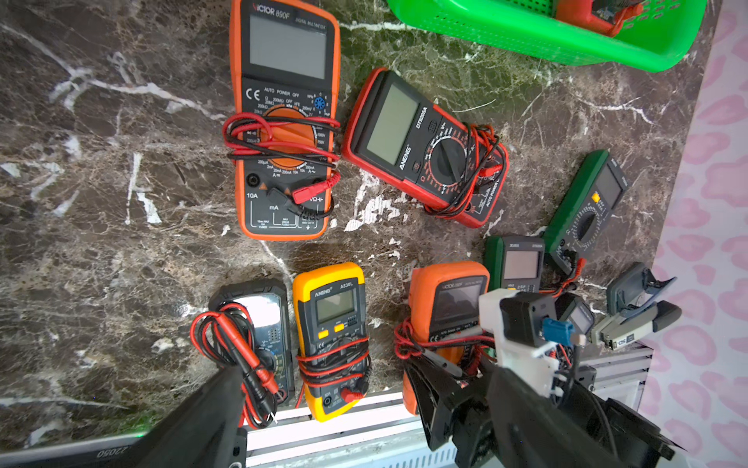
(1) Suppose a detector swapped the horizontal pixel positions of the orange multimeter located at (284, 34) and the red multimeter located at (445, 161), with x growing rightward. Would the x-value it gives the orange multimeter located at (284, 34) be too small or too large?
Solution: too large
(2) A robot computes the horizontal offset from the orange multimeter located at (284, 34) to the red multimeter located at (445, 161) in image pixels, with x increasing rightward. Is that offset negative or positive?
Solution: positive
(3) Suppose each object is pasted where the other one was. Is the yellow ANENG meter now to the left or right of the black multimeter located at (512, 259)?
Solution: right
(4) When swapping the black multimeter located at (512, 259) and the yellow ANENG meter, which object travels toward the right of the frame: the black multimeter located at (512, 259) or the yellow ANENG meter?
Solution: the yellow ANENG meter
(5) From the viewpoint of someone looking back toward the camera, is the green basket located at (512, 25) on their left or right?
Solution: left
